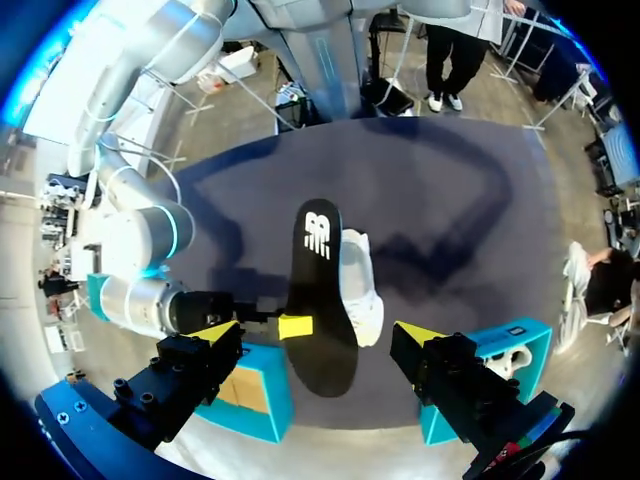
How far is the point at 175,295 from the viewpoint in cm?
23.9

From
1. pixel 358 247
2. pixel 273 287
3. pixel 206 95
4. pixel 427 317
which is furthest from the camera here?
pixel 206 95

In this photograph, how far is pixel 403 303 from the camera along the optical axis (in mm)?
494

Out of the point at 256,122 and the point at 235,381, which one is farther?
the point at 256,122

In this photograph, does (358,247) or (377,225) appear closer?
(358,247)

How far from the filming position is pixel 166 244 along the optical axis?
28.5 centimetres

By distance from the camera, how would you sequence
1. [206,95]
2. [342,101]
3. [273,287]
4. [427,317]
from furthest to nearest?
[206,95] > [342,101] > [273,287] > [427,317]

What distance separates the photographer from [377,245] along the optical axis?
20.35 inches

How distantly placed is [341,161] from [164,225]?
45.8 centimetres

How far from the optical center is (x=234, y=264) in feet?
1.987

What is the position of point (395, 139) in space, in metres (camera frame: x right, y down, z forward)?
(0.217, -0.297, 0.515)

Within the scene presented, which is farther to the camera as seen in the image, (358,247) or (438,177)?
(438,177)

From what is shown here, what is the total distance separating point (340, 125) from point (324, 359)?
1.943 feet

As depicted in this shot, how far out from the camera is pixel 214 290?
620 millimetres

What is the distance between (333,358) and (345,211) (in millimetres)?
384

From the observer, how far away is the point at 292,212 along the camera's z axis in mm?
571

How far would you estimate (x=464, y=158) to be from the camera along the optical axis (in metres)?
0.466

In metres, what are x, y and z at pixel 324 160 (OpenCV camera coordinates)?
(0.017, -0.236, 0.558)

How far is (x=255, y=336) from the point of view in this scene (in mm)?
582

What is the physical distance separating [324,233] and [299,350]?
147mm

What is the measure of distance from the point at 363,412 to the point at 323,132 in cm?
86.6

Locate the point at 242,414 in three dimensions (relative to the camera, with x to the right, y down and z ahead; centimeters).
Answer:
(-26.9, 60.2, 53.7)

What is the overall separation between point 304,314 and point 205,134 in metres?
2.119
